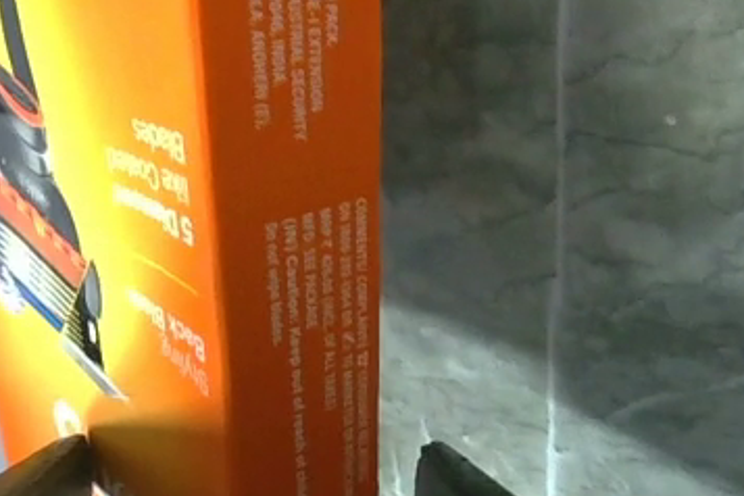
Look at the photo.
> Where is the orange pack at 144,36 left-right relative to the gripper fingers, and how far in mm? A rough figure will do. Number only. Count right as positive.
-9
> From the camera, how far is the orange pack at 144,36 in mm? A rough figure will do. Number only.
87
